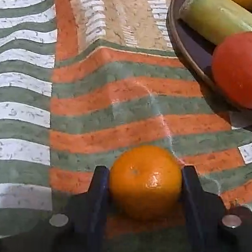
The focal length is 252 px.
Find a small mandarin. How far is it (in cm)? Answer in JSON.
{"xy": [146, 181], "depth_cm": 10.2}
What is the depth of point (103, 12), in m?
0.158
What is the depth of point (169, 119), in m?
0.139
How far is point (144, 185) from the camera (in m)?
0.102
